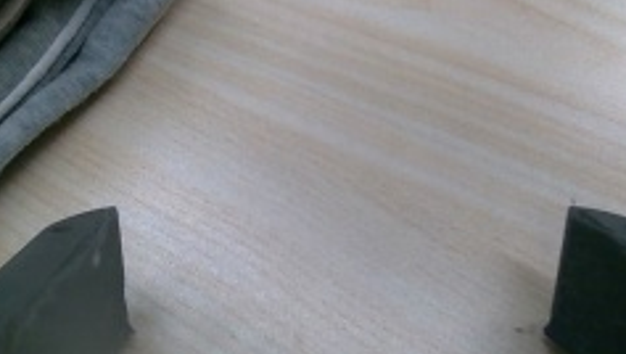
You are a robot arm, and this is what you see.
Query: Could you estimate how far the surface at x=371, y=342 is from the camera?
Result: 10.3 cm
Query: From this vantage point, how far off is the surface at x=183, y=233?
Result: 11.3 cm
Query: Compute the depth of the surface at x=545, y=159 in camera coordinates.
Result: 12.5 cm
